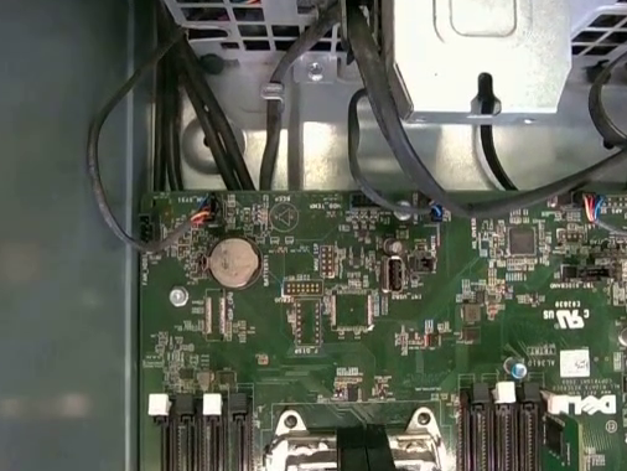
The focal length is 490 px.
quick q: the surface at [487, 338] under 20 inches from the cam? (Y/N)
Y
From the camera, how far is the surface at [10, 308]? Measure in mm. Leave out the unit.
126
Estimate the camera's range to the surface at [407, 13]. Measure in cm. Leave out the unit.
13.0
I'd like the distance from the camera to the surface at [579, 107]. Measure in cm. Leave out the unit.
22.5
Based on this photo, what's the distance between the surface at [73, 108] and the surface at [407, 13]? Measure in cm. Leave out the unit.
10.7
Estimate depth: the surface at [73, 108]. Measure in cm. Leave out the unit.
16.0
